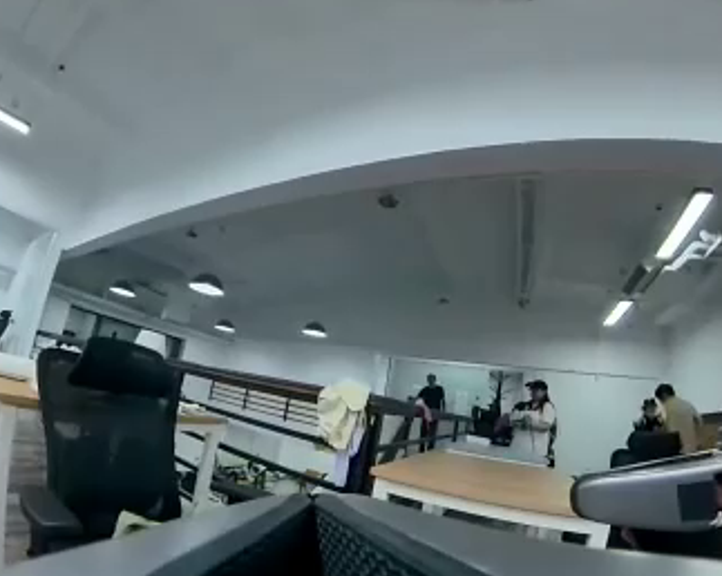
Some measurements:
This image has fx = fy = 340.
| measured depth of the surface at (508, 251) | 15 feet |
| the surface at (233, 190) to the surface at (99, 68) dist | 8 feet |
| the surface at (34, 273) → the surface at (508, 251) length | 22 feet |
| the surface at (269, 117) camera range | 8 feet |
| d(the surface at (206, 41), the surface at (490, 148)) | 9 feet |
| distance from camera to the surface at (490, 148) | 5 feet |
